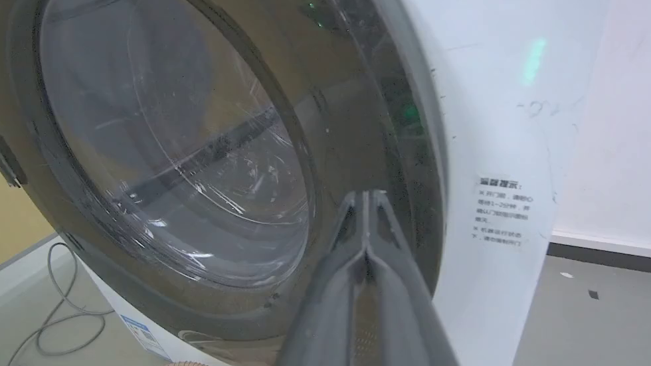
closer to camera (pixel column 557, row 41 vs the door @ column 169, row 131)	pixel column 557, row 41
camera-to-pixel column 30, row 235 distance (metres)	0.965
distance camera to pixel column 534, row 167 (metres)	0.164
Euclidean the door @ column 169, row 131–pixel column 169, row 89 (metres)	0.050
